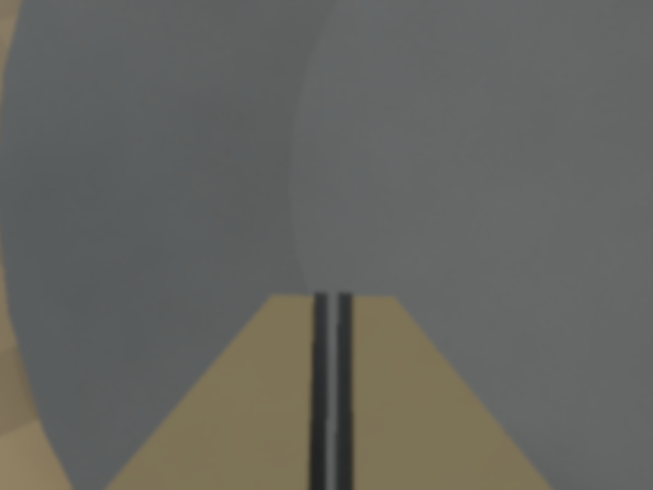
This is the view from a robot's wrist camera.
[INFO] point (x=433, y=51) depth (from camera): 18 centimetres
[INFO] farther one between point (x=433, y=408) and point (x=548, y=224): Point (x=548, y=224)
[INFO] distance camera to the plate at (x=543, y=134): 18 centimetres
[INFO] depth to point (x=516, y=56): 18 centimetres
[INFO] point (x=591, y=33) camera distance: 18 centimetres
